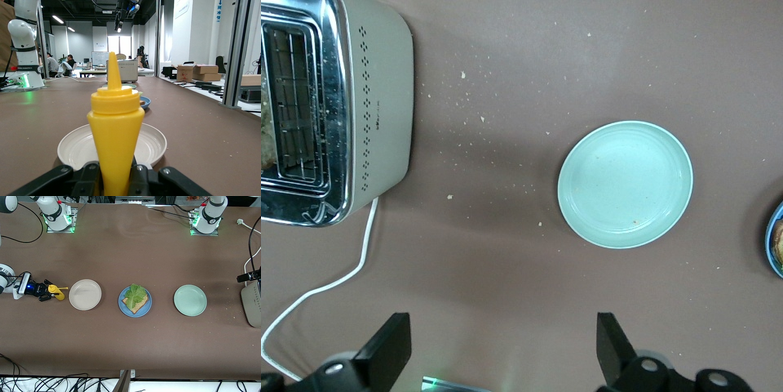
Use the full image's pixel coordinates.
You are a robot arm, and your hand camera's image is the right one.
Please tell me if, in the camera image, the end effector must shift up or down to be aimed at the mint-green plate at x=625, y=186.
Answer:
Up
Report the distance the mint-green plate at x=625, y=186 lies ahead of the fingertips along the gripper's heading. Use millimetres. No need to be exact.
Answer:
328 millimeters
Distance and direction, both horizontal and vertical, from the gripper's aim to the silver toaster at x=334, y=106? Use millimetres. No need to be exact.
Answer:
Left by 165 millimeters, up by 136 millimeters
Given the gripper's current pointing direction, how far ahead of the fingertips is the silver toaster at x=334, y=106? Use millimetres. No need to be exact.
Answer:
136 millimeters
